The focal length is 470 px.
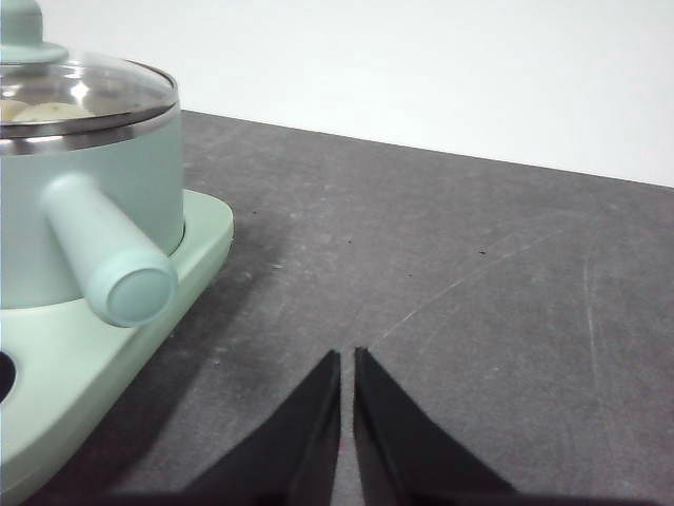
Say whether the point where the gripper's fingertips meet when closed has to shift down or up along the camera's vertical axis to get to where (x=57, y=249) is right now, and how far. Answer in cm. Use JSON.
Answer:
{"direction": "up", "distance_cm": 3.1}

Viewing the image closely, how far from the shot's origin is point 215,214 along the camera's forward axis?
13.58 inches

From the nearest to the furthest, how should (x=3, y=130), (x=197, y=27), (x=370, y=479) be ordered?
(x=370, y=479) < (x=3, y=130) < (x=197, y=27)

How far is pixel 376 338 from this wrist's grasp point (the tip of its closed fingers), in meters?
0.213

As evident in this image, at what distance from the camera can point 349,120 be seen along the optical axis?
28.31 inches

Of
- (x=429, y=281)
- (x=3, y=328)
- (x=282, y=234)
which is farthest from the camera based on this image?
(x=282, y=234)

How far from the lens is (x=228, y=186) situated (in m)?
0.525

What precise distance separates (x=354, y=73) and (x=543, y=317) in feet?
1.507

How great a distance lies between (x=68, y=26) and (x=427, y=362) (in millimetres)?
746

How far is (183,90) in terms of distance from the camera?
0.741 m

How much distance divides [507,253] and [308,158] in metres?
0.291

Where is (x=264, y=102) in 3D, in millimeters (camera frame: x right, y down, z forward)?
(-123, -228, 729)

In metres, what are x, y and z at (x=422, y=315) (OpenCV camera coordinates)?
(0.059, 0.049, 0.362)

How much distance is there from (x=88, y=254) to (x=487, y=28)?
2.002 feet

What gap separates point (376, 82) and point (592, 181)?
1.107ft

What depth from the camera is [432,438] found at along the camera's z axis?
7.9cm

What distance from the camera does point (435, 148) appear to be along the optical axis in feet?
2.345

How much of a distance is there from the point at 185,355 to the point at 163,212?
92 millimetres

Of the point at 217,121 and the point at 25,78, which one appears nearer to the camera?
the point at 25,78

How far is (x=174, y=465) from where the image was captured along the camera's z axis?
9.25 inches

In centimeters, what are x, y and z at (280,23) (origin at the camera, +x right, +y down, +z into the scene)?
(-9.1, -32.1, 67.1)

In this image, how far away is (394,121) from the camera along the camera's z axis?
70.8 cm

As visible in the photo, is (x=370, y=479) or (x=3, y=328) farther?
(x=3, y=328)

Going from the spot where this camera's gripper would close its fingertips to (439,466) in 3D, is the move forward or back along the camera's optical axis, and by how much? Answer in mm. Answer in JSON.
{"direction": "back", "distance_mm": 52}

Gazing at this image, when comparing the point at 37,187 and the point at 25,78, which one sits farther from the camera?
the point at 25,78

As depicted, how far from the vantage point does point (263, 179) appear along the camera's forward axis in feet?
1.805

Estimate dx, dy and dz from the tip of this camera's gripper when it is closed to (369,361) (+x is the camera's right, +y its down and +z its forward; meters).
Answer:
(0.005, -0.004, -0.011)
